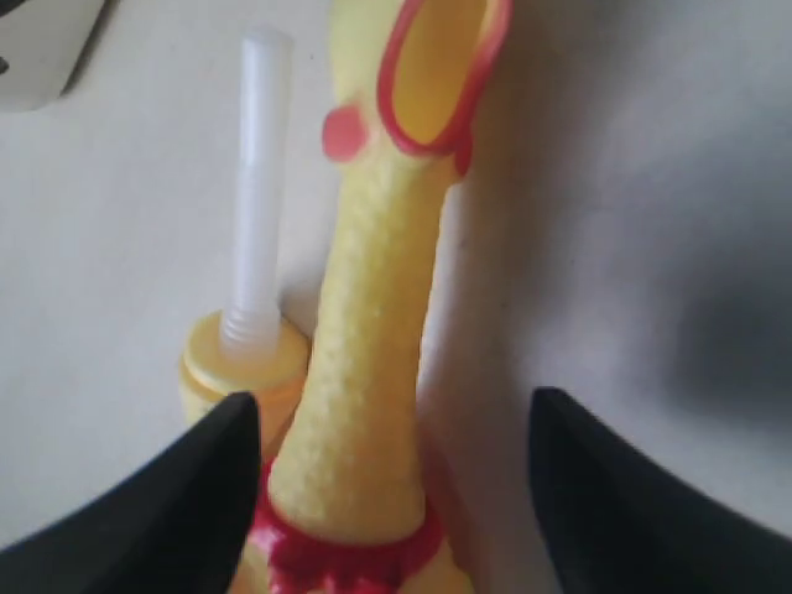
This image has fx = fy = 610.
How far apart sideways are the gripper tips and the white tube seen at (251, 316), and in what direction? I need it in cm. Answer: Looks like 4.1 cm left.
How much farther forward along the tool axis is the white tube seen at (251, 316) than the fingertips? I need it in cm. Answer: 6.2 cm more.
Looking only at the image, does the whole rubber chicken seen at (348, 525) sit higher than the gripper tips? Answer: No.
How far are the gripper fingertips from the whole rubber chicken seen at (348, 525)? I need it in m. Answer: It measures 0.027 m.
